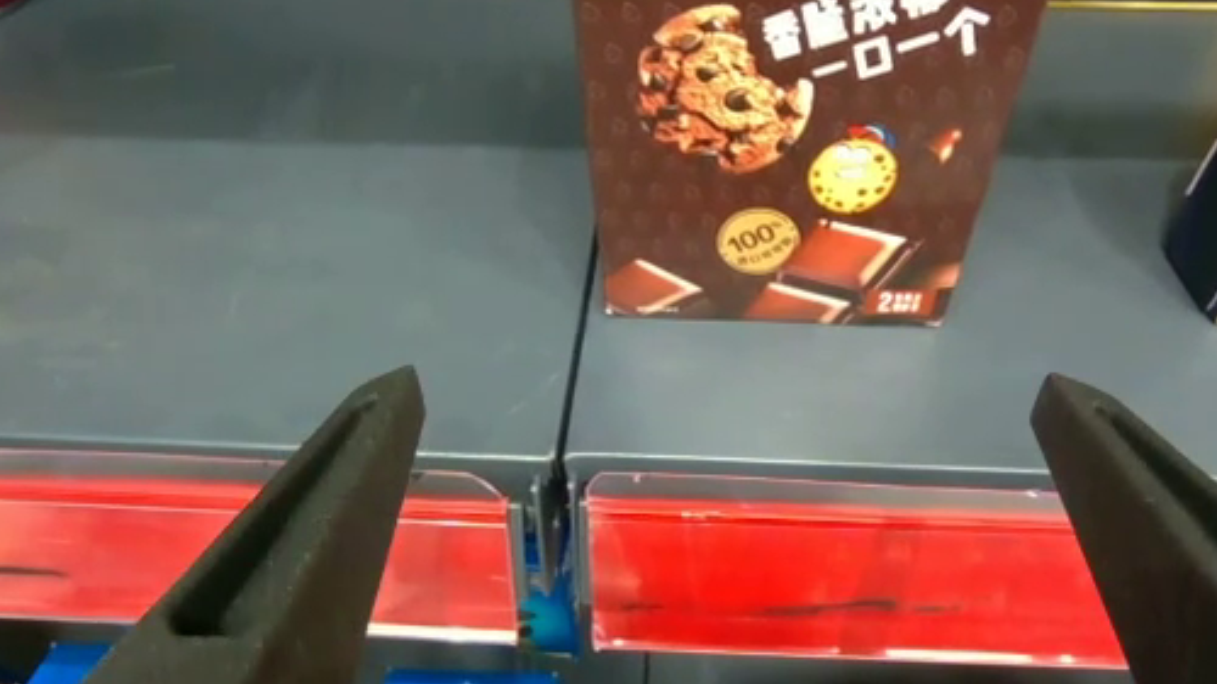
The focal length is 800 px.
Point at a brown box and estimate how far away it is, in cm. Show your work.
Position in the image: (797, 103)
Edge pixels: (592, 153), (994, 153)
Span in the image = 994 - 592 = 402 px
Actual span ~ 9.1 cm
Distance from the camera = focal length * actual span / span in the image = 800 * 9.1 / 402 = 18.1 cm
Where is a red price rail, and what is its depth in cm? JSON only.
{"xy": [743, 565], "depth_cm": 19.2}
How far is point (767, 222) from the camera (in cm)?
19.5
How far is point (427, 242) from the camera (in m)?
0.239
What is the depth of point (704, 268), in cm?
20.5
